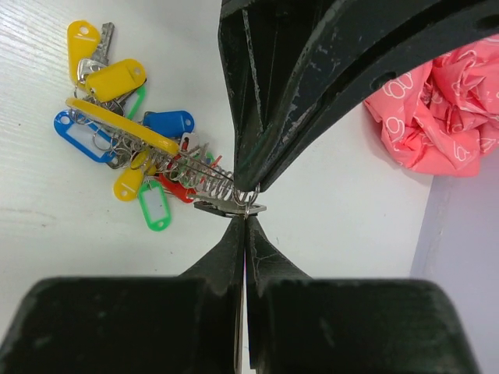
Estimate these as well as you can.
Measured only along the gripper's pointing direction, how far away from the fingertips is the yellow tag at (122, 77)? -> The yellow tag at (122, 77): 13.2 cm.
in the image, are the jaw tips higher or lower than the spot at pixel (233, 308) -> In the image, the jaw tips appear higher than the spot at pixel (233, 308).
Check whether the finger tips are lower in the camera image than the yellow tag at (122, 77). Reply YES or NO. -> YES.
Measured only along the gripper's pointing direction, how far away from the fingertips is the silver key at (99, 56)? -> The silver key at (99, 56): 14.2 cm.
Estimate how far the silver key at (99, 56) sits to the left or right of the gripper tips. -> Estimate: 11.2 cm left.
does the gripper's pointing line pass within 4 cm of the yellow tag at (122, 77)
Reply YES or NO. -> NO
